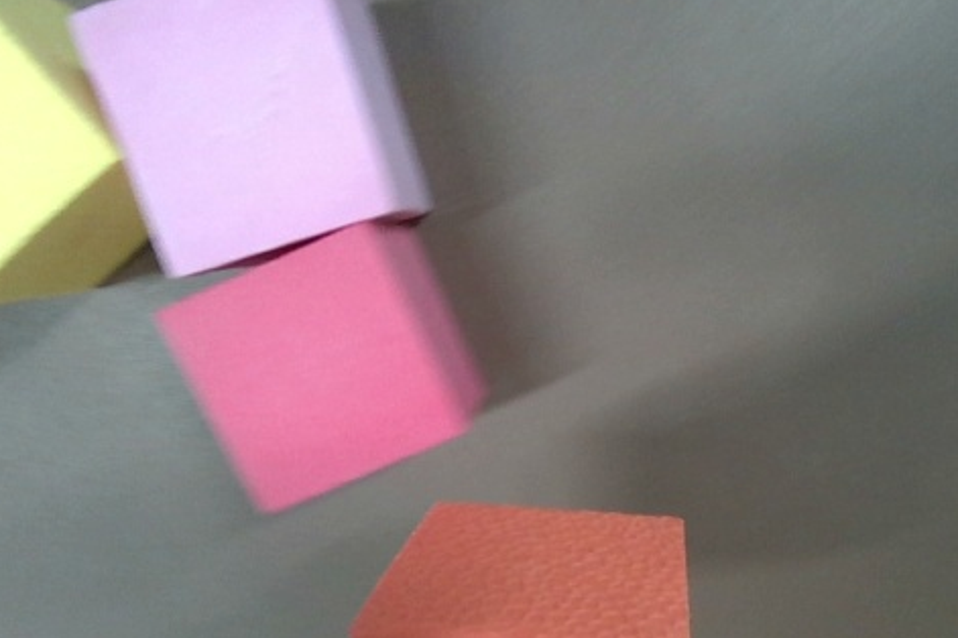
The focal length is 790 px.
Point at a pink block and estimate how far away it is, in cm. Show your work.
Pixel: (330, 370)
Edges: (278, 259), (372, 470)
Apparent size = √((372 - 278)² + (470 - 259)²) = 231 px
Actual size ≈ 5.9 cm
Depth = focal length · actual size / apparent size = 790 · 5.9 / 231 = 20.2 cm
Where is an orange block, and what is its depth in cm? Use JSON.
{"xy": [523, 630], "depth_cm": 13.1}
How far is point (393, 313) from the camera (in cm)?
19.9
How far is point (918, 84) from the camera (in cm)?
24.3
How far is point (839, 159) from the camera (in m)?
0.25
